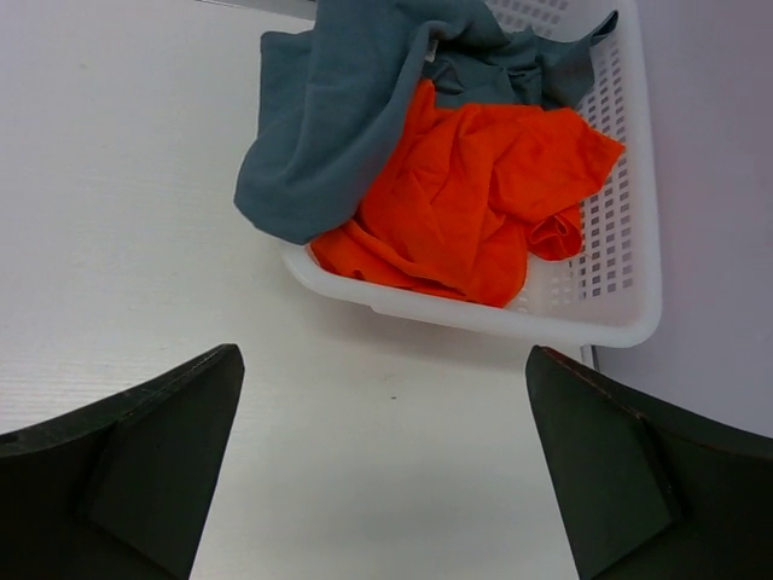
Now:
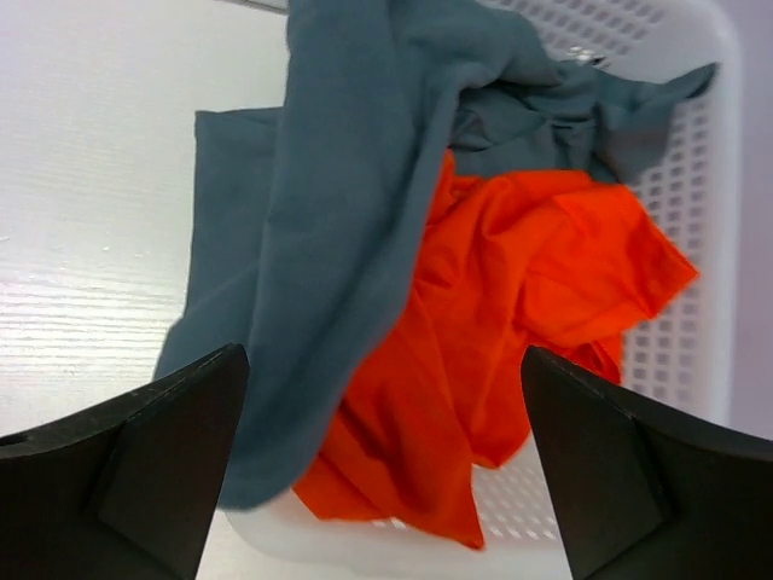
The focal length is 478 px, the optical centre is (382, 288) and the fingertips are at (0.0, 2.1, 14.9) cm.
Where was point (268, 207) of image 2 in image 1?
[309, 75]
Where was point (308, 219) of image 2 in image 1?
[334, 79]
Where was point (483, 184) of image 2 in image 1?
[459, 109]
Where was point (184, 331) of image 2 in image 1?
[258, 145]
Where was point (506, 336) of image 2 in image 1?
[485, 207]
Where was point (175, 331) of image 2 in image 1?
[252, 148]
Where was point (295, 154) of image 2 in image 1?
[324, 45]
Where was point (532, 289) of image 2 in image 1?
[503, 181]
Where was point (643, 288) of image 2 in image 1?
[588, 169]
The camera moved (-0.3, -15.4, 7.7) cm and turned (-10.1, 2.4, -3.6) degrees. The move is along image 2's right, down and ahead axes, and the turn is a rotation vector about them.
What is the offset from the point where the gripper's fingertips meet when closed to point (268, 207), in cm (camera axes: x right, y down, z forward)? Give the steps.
Match in image 1: (309, 75)
Lens distortion: small
With the camera's turn undone = (309, 75) rotated by (10.1, -2.4, 3.6) degrees = (297, -43)
Parallax in y = -43 - 207 = -250 px
Pixels from centre = -43 - 288 = -331 px
Depth = (focal length * move down - pixels from centre * move ahead) / parallax = (478 * (-15.4) - (-331) * 7.7) / (-250) = (-7361.2 - (-2548.7)) / (-250) = -4812.5 / (-250) = 19.2 cm
Right of the camera = (x - centre x) * depth / focal length = (268 - 382) * 19.2 / 478 = -4.6 cm
Down from the camera = (y - centre y) * depth / focal length = (207 - 288) * 19.2 / 478 = -3.3 cm
From the fingertips = (right, down, depth) - fingertips = (-4.6, -3.3, 19.2) - (0.0, 2.1, 14.9) = (-4.6, -5.4, 4.3) cm
Between the fingers? no
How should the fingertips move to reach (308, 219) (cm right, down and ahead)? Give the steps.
Match in image 1: (334, 79)
Lens distortion: small
With the camera's turn undone = (334, 79) rotated by (10.1, -2.4, 3.6) degrees = (325, -36)
Parallax in y = -36 - 219 = -255 px
Pixels from centre = -36 - 288 = -324 px
Depth = (focal length * move down - pixels from centre * move ahead) / parallax = (478 * (-15.4) - (-324) * 7.7) / (-255) = (-7361.2 - (-2494.8)) / (-255) = -4866.4 / (-255) = 19.1 cm
Right of the camera = (x - centre x) * depth / focal length = (308 - 382) * 19.1 / 478 = -3.0 cm
Down from the camera = (y - centre y) * depth / focal length = (219 - 288) * 19.1 / 478 = -2.8 cm
From the fingertips = (right, down, depth) - fingertips = (-3.0, -2.8, 19.1) - (0.0, 2.1, 14.9) = (-3.0, -4.9, 4.2) cm
Between the fingers? no
